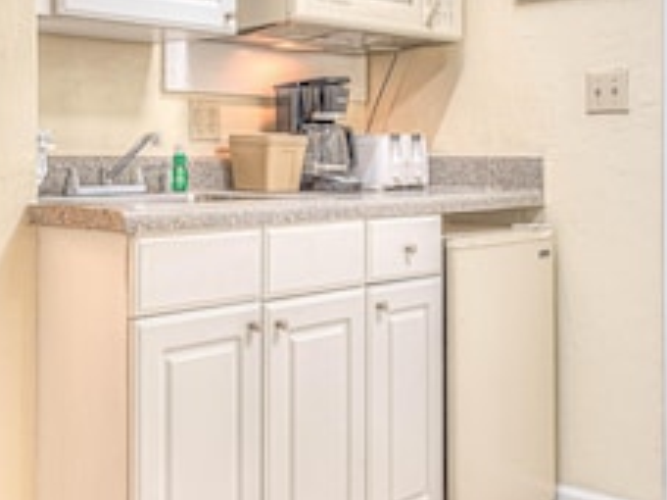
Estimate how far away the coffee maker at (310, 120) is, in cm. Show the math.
Endpoints: (313, 77), (313, 185)
Actual size ≈ 31.6 cm
Apparent size = 185 - 77 = 108 px
Focal length ≈ 1000 px
Depth = focal length * actual size / apparent size = 1000 * 31.6 / 108 = 292.6 cm
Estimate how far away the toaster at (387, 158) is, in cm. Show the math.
Endpoints: (354, 161), (429, 161)
Actual size ≈ 21.4 cm
Apparent size = 429 - 354 = 75 px
Depth = focal length * actual size / apparent size = 1000 * 21.4 / 75 = 285.3 cm
